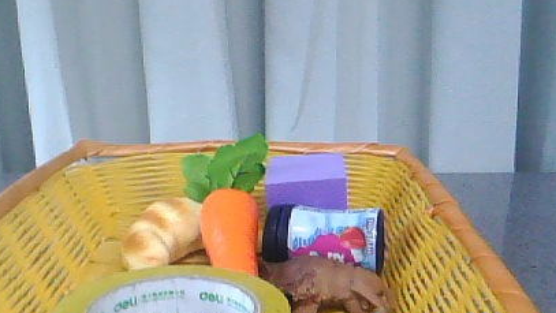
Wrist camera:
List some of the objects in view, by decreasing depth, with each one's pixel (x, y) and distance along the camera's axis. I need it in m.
1. orange toy carrot: [224, 182], 0.493 m
2. purple block: [318, 181], 0.479 m
3. toy bread: [167, 231], 0.466 m

